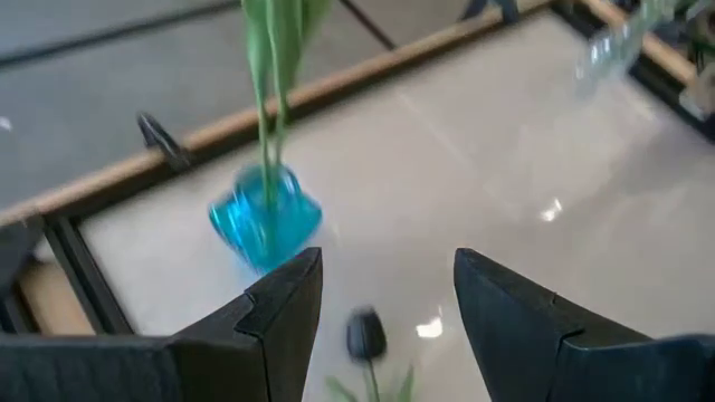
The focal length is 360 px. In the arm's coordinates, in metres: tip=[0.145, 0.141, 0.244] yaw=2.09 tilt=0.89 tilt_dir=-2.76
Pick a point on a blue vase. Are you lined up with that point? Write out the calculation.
Blue vase: at (265, 218)
Going straight down, the gripper lands at: (324, 364)
Gap right in the image ≈ -0.057 m
Gap up in the image ≈ 0.086 m
Image right, in the arm's axes = (cos(yaw), sin(yaw)) = (cos(2.09), sin(2.09)) = (-0.496, 0.868)
Image up, in the arm's axes = (-sin(yaw), cos(yaw)) = (-0.868, -0.496)
Move = gap right × image right + gap up × image up = -0.057 × (-0.496, 0.868) + 0.086 × (-0.868, -0.496) = (-0.046, -0.092) m
New position = tip + move = (0.145, 0.141) + (-0.046, -0.092) = (0.099, 0.049) m
Distance to move = √((-0.046)² + (-0.092)²) = 0.103 m
Lined up (within 0.02 m)? 0.103 ≥ 0.02, so no
